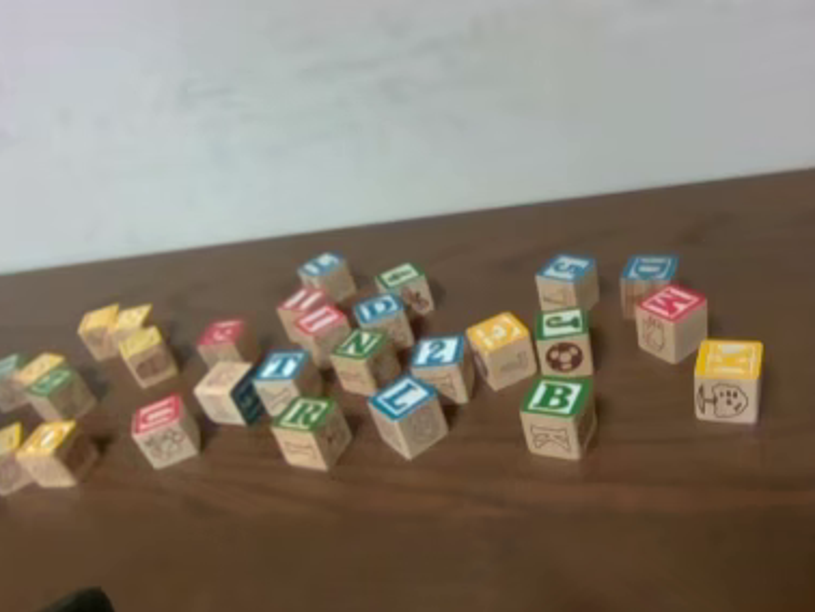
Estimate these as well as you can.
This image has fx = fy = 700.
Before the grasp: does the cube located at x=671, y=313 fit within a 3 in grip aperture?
Yes

